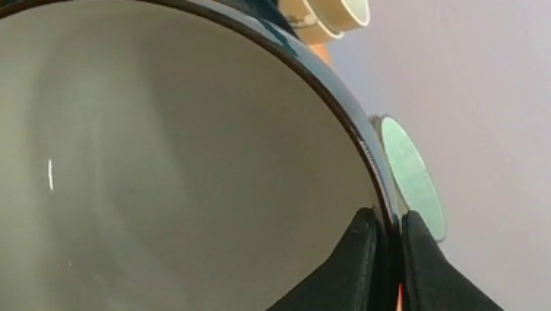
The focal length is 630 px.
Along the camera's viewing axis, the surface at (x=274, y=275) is 17 centimeters out.
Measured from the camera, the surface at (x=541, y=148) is 68 centimeters away.
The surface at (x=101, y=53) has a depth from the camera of 16 centimeters.
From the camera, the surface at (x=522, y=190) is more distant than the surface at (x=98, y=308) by 52 centimeters.
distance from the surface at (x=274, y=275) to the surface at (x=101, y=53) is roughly 7 centimeters
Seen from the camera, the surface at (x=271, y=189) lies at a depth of 17 centimeters.
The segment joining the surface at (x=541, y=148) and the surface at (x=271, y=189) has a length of 60 centimeters.
